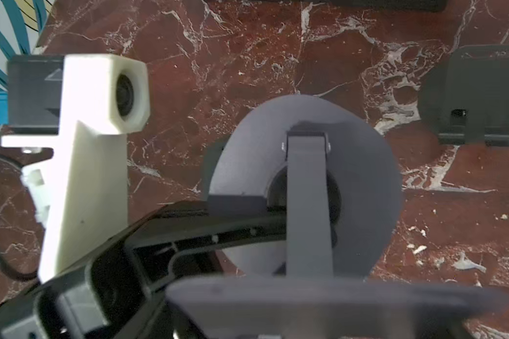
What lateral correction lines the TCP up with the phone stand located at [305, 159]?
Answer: Right: 0.5 cm.
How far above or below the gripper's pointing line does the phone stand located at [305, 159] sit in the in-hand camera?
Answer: Up: 1.7 cm.
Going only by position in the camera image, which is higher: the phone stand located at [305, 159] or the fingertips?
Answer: The phone stand located at [305, 159].
